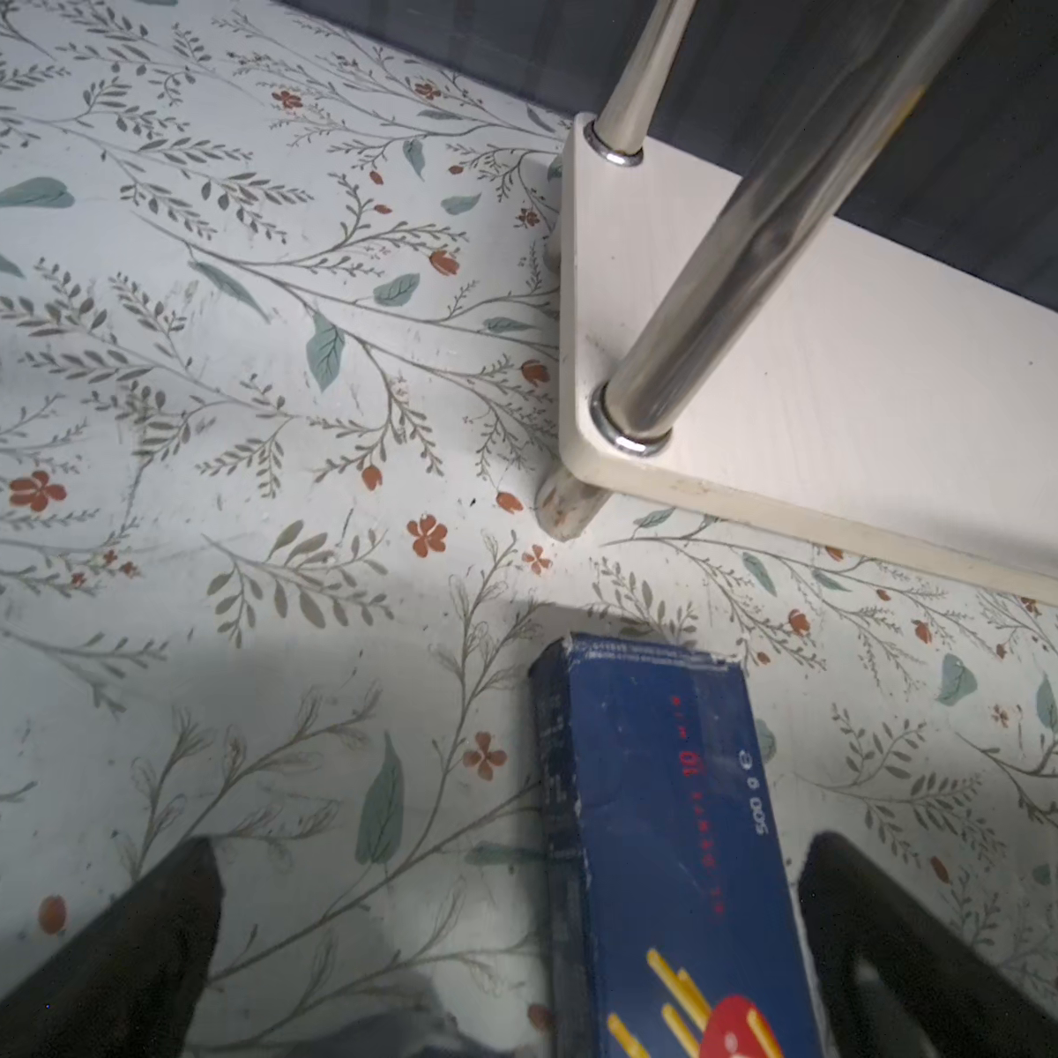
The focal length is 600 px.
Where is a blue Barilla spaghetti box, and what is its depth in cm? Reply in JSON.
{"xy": [677, 960], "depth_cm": 15.6}
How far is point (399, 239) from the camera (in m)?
0.304
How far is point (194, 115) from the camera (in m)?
0.296
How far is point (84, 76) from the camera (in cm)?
28.3
